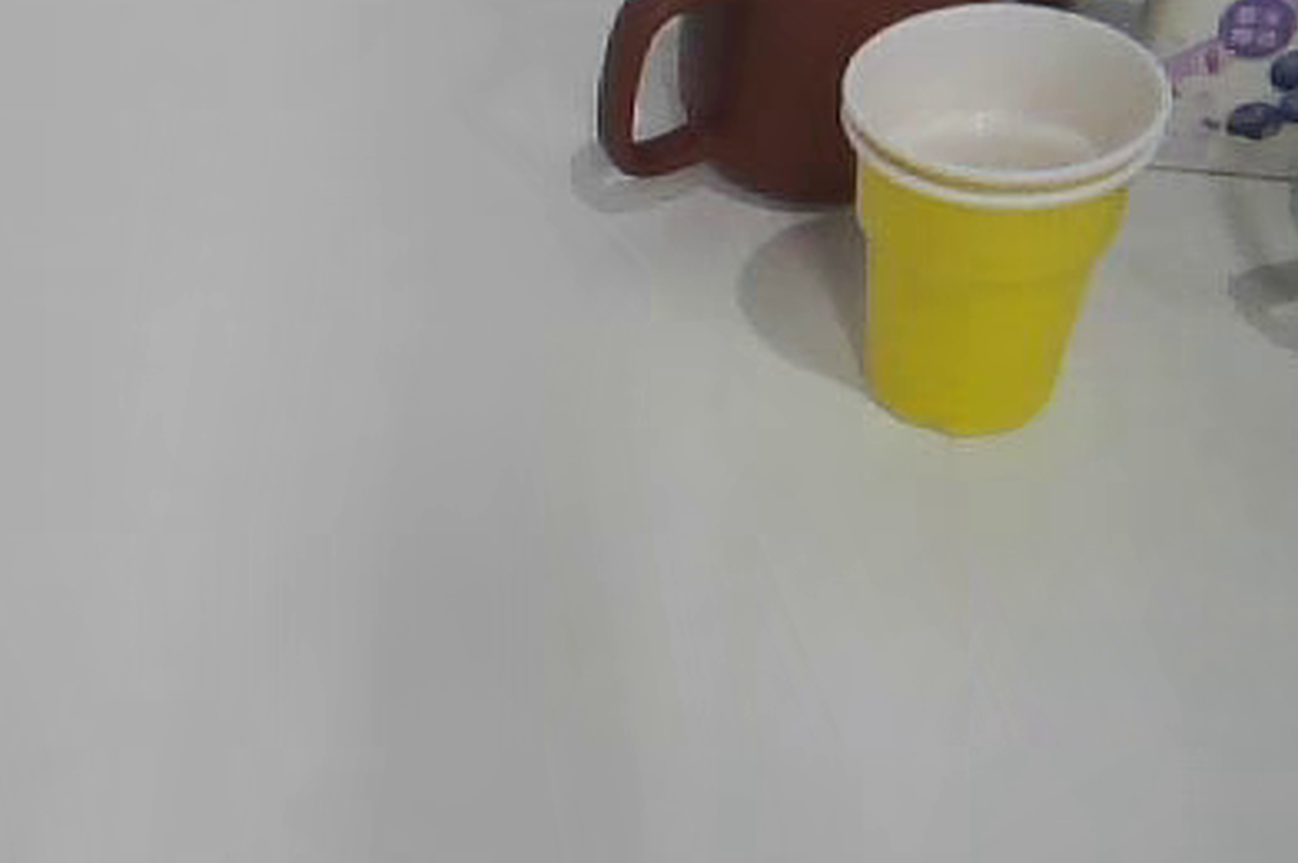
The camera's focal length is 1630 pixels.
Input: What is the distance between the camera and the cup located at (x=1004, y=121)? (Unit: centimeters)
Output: That's 40.4 cm.
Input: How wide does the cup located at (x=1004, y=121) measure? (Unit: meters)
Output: 0.059 m wide.
